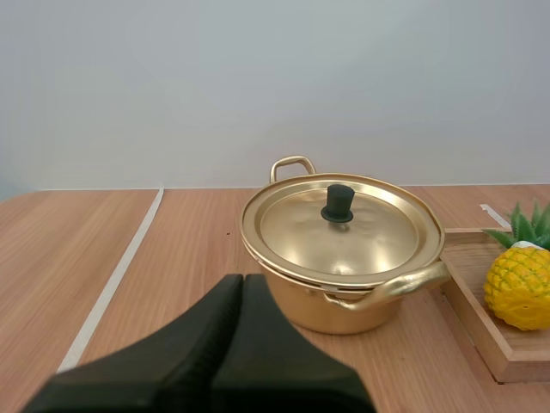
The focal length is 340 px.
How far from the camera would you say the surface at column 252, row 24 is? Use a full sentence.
By my estimate, the surface at column 252, row 24 is 15.4 in from the camera.
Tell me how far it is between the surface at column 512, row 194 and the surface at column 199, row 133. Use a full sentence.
Going straight from the surface at column 512, row 194 to the surface at column 199, row 133 covers 17.9 in.
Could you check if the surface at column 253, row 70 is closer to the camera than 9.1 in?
no
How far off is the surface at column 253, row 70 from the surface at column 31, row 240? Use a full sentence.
From the surface at column 31, row 240 to the surface at column 253, row 70 it is 13.1 in.
